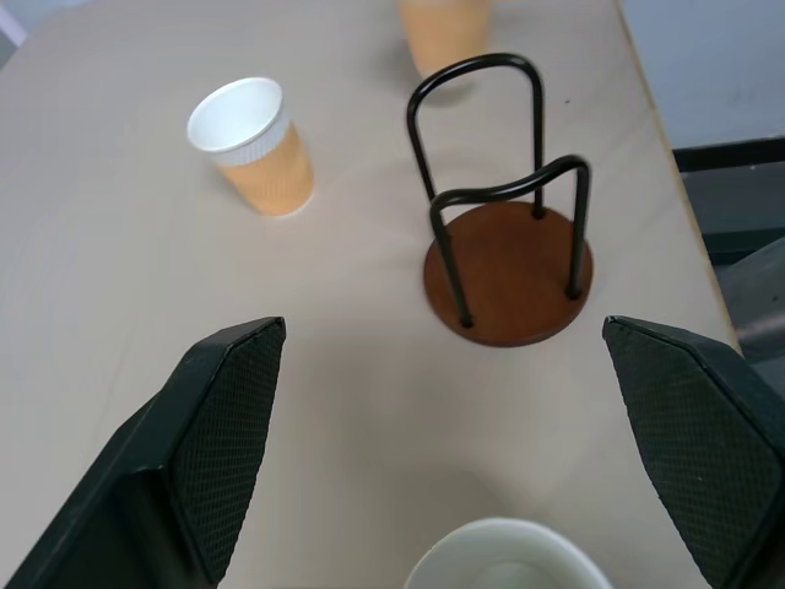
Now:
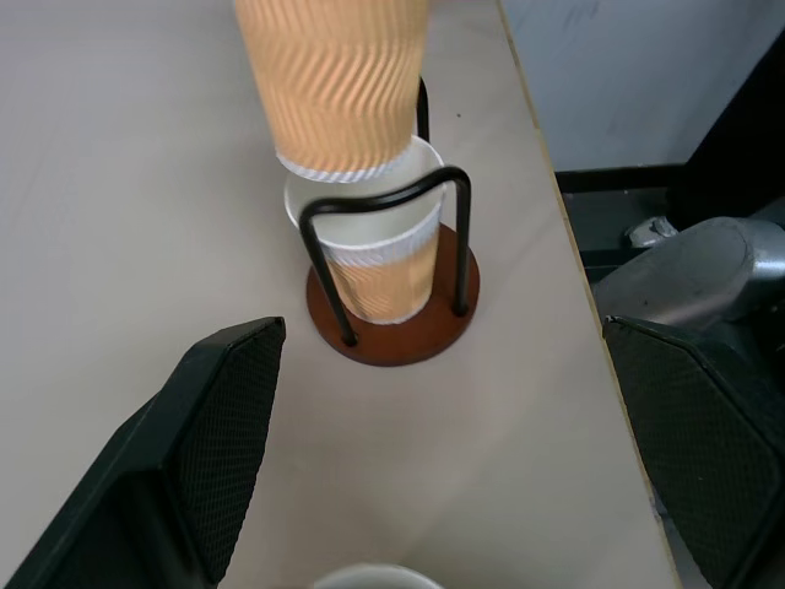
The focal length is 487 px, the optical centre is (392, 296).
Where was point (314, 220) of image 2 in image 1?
[444, 211]
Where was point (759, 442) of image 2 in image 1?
on the gripper
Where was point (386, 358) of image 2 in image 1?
[502, 339]
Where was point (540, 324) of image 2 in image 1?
[658, 307]
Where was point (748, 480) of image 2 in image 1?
on the gripper
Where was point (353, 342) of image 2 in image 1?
[470, 324]
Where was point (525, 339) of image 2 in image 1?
hidden
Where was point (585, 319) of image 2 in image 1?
[708, 302]
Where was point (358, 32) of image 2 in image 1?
moved
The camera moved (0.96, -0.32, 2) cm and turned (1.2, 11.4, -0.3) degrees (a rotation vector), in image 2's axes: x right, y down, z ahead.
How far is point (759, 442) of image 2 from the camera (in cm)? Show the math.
Match in image 1: it moves with the camera, so can't triangulate
Depth by eye ≈ 6.1 cm
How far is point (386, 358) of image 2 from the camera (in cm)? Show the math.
Match in image 1: (502, 339)
Lens distortion: small
With the camera's turn undone = (502, 339) rotated by (-1.2, -11.4, 0.3) degrees = (403, 348)
Shift in x = 403 - 386 = 17 px
Pixels from centre = 403 - 392 = 11 px
Depth = (focal length × move right - pixels from centre × move ahead) / shift = (487 × 0.96 - 11 × 2) / 17 = (467.52 - 22) / 17 = 445.52 / 17 = 26.2 cm
